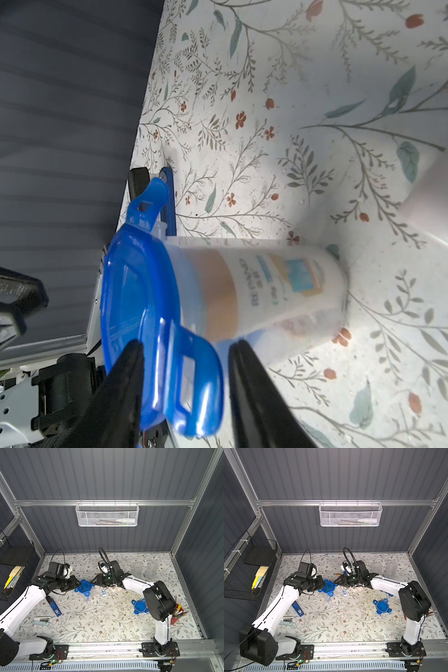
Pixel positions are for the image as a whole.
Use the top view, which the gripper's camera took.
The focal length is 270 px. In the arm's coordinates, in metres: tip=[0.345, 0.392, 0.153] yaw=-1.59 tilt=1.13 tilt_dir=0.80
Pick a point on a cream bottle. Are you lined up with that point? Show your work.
Cream bottle: pixel (217, 290)
Where the gripper would land if lowered straight down: (191, 355)
Offset right in the picture ≈ -0.016 m, ignoring height (the point only appears right of the landing spot because of the viewpoint)
Offset up in the picture ≈ 0.018 m
Picture right, in the arm's axes = (cos(yaw), sin(yaw)) = (cos(-1.59), sin(-1.59)) = (-0.019, -1.000)
Picture up, in the arm's axes = (-sin(yaw), cos(yaw)) = (1.000, -0.019)
Move = offset right × picture right + offset up × picture up = -0.016 × (-0.019, -1.000) + 0.018 × (1.000, -0.019) = (0.018, 0.016) m
Target = tip + move = (0.345, 0.392) + (0.018, 0.016) = (0.363, 0.408) m
Length of the move = √(0.018² + 0.016²) = 0.024 m
Lined up (within 0.02 m)? 0.024 ≥ 0.02, so no
